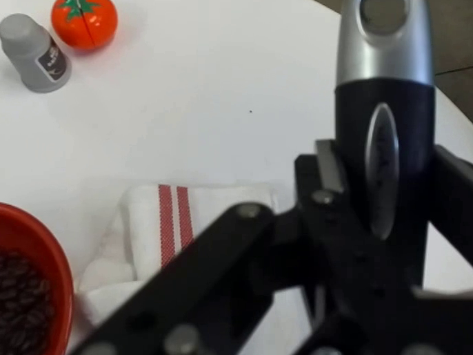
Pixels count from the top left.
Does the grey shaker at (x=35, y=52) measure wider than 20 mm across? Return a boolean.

True

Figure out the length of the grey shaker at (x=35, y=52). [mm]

77 mm.

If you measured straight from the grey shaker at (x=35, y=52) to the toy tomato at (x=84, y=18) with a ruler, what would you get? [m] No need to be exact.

0.06 m.

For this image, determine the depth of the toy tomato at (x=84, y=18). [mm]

459 mm.

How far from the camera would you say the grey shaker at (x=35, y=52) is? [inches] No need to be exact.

17 in.

